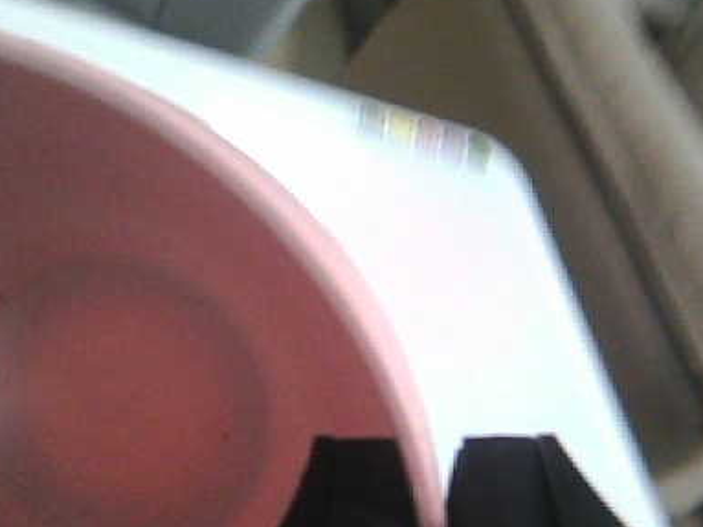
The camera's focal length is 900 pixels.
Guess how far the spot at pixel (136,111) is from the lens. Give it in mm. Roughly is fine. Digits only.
117
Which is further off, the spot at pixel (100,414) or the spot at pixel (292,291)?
spot at pixel (100,414)
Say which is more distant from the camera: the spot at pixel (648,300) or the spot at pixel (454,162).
spot at pixel (648,300)
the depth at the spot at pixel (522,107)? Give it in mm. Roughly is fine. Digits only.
1384
